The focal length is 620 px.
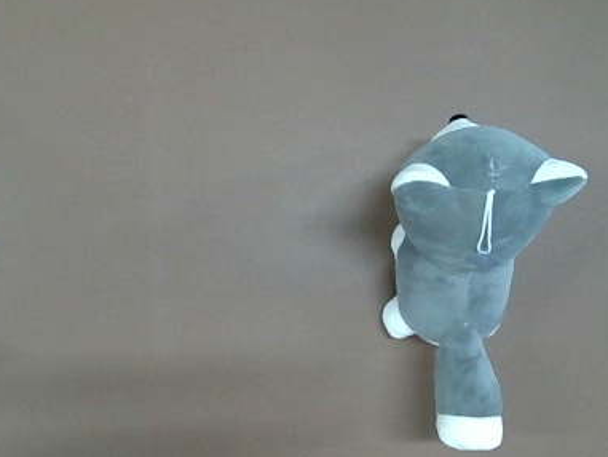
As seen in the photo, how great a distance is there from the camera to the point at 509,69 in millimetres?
614

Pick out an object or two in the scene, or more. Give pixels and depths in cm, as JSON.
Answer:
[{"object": "grey husky", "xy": [473, 266], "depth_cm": 48.1}]

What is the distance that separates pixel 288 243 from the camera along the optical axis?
60.0 cm

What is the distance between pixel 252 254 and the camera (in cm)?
59.9

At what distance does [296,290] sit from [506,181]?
9.20 inches

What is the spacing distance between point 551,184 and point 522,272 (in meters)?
0.176

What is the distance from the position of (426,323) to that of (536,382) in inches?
6.01

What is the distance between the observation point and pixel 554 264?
603 millimetres

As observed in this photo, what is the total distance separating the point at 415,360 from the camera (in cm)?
59.6

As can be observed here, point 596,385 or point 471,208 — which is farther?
point 596,385

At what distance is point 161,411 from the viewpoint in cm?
58.9

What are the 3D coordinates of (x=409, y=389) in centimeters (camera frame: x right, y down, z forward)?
(10.3, 15.7, 59.4)

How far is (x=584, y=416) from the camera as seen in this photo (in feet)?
1.953

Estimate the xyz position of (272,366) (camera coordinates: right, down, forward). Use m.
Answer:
(-0.031, 0.135, 0.593)

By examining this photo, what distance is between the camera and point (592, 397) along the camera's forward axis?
0.596 metres

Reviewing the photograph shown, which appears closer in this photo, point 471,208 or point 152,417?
point 471,208

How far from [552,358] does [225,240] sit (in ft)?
1.113
